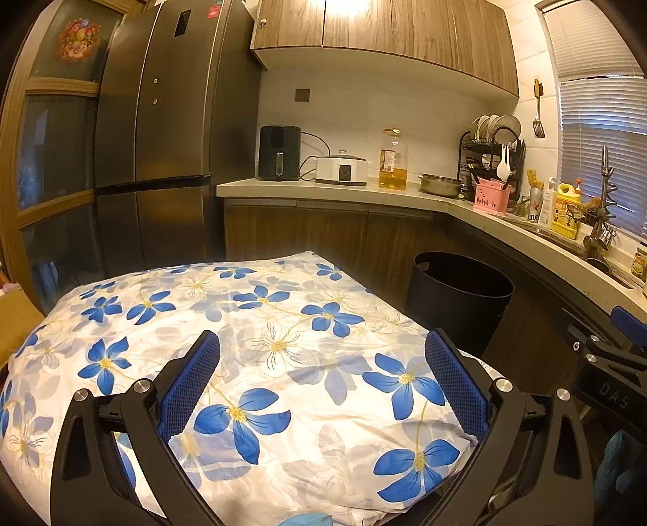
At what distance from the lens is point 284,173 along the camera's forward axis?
1209 mm

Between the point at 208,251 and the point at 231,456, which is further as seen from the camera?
the point at 208,251

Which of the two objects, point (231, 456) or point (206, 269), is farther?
point (206, 269)

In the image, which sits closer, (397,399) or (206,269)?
(397,399)

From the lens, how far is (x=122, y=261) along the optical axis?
971mm

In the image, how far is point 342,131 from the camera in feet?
4.470

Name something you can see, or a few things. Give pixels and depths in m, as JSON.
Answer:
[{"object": "flowered cloth", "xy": [259, 348], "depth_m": 0.320}, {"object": "tall fridge", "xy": [158, 121], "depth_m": 0.726}]

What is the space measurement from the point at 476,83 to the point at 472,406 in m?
1.635

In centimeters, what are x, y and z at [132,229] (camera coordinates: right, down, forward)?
(-87.7, -16.2, 90.3)

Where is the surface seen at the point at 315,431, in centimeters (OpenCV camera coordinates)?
(-0.7, 17.1, 21.7)

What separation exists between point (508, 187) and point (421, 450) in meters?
1.049

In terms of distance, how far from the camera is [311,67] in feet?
3.870

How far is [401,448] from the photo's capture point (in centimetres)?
20.0

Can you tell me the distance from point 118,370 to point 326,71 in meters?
1.690

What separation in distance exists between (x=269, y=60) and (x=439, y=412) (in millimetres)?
1628

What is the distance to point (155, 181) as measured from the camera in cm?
82.3

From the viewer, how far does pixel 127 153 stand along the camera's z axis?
0.769 metres

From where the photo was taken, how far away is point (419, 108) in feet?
4.202
